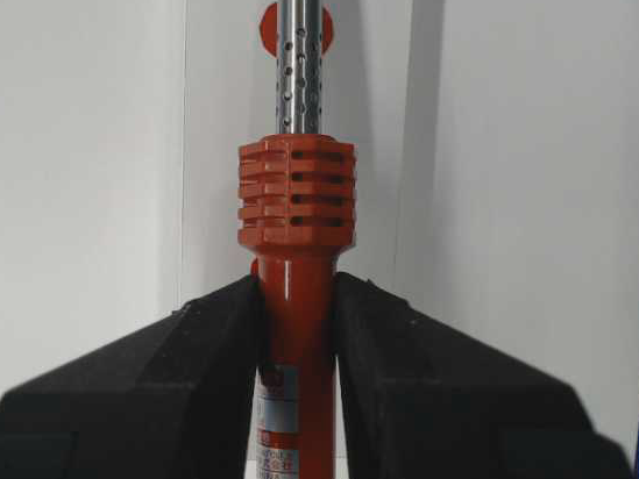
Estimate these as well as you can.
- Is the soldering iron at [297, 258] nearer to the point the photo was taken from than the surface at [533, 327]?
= yes
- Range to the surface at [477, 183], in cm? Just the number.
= 22.1
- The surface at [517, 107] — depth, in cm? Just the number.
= 21.9
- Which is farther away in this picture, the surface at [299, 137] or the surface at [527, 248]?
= surface at [527, 248]
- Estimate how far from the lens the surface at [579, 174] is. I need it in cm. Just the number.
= 22.5
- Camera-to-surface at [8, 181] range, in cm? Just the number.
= 20.6
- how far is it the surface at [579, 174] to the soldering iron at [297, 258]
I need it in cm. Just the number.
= 11.2
